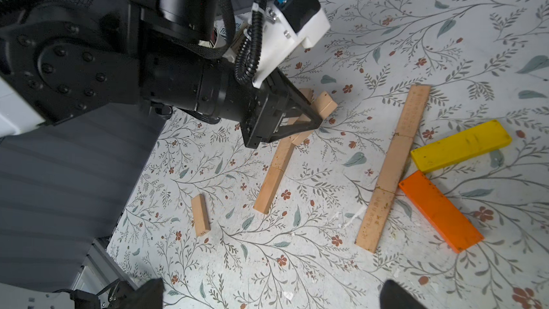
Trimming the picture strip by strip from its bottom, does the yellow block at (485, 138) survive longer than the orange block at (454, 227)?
yes
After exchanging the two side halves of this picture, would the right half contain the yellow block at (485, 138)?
no
